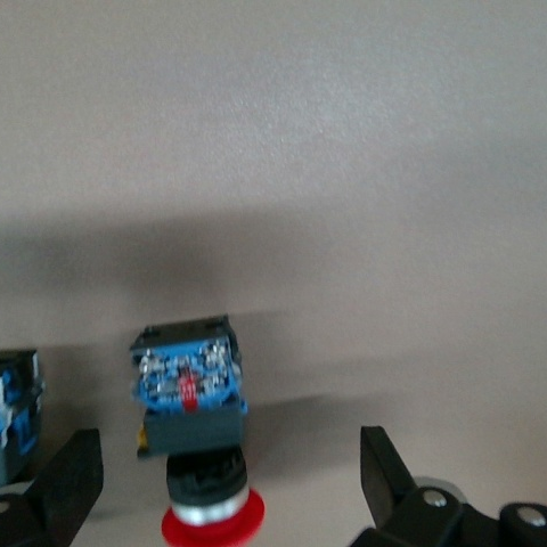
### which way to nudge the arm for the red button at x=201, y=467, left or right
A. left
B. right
A. left

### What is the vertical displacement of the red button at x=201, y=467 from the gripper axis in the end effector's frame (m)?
0.007 m down

